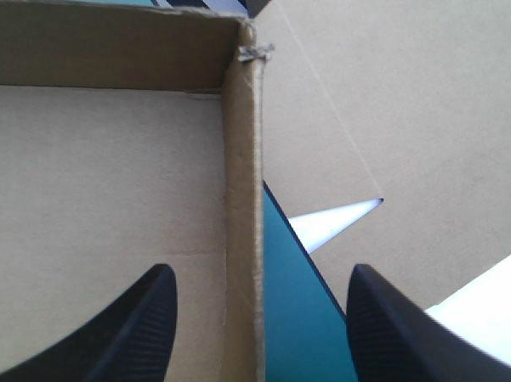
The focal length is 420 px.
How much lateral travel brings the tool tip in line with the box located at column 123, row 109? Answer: Left by 76mm
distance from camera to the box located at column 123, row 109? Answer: 238mm
